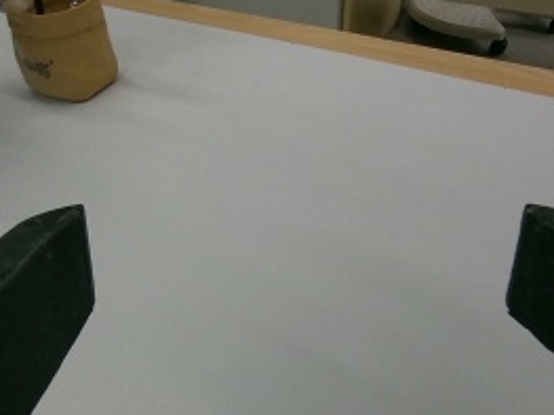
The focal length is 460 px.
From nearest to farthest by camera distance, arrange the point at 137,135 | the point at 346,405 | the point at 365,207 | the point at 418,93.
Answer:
the point at 346,405 → the point at 365,207 → the point at 137,135 → the point at 418,93

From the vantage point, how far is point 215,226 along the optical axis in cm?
27.3

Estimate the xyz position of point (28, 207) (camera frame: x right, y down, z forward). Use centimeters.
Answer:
(-16.1, 0.0, 28.9)

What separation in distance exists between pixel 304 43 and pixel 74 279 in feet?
1.537

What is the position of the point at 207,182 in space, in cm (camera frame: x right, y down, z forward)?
(-4.6, -1.7, 30.3)

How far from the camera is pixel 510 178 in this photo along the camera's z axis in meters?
0.300

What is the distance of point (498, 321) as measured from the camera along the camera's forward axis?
0.733ft

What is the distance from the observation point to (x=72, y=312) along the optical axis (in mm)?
78

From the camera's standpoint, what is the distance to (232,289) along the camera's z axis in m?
0.239

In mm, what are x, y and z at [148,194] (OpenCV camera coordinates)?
(-84, -8, 295)

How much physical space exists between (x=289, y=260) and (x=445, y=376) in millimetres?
94

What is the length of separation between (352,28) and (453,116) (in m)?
1.303

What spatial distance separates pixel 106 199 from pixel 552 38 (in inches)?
81.30

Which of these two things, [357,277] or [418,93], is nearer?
[357,277]

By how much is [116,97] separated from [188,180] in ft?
0.454

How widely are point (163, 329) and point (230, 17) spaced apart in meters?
0.457

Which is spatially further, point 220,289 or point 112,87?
point 112,87

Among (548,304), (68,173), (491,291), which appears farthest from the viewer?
(68,173)

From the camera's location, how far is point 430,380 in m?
0.202

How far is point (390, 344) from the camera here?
0.706 feet

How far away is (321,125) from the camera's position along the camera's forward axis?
13.80 inches

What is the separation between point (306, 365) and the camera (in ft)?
0.683

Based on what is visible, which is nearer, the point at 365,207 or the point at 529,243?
the point at 529,243
